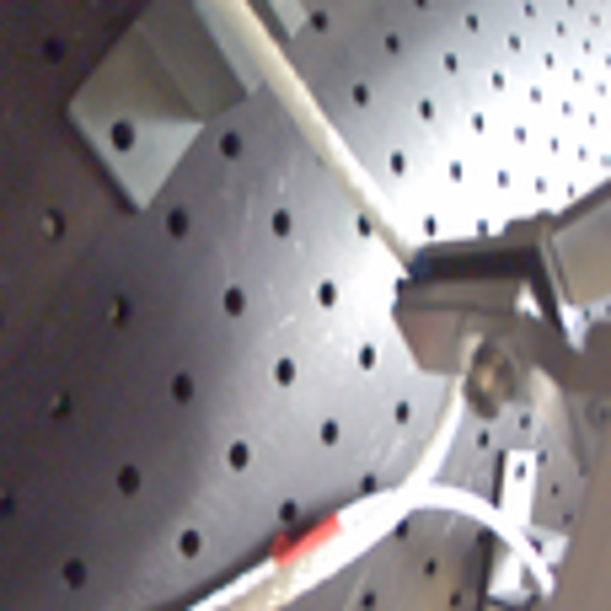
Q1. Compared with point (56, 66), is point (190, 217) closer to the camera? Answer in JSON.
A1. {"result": false}

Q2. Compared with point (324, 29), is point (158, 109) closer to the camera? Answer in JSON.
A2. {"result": true}

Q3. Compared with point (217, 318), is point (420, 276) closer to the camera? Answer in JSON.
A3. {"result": true}

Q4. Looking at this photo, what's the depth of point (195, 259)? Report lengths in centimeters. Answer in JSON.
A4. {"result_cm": 15.9}

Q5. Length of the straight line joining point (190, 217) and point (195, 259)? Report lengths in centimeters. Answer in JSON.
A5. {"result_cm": 0.9}

